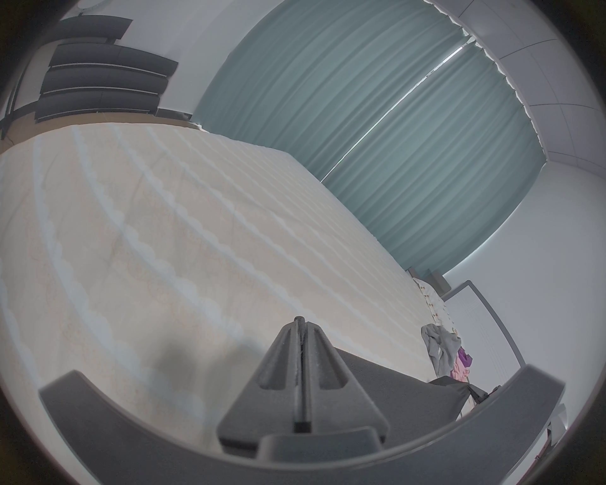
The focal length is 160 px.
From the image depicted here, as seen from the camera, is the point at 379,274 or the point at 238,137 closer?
the point at 379,274

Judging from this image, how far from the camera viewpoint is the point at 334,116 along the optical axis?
3.945 ft

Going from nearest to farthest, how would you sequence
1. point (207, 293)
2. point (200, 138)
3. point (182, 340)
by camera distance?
point (182, 340) < point (207, 293) < point (200, 138)

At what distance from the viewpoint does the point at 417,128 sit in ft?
3.428

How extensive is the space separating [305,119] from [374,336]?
5.398 ft

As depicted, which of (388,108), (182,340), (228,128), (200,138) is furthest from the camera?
(228,128)

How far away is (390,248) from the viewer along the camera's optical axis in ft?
5.216

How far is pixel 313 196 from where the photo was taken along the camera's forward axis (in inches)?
28.01

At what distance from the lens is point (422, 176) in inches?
47.70

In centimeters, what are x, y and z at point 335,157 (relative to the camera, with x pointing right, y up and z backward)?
(29.8, 77.0, -135.3)

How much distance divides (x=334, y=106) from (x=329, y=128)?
0.212 meters

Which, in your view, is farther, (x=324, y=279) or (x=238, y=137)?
(x=238, y=137)

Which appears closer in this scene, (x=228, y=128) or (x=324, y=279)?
(x=324, y=279)

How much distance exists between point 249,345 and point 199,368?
0.174 ft

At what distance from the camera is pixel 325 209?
0.704m

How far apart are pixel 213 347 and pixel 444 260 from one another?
2.207m

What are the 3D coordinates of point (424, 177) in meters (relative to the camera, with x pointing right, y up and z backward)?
(1.105, 0.590, -1.207)

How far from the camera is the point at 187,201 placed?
201 millimetres

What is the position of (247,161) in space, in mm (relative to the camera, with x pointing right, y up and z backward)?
(-171, 257, -467)

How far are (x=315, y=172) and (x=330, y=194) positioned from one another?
0.486m

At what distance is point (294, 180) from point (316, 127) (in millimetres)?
992

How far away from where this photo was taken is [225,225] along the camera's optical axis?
0.226 meters

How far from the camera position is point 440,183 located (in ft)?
3.863
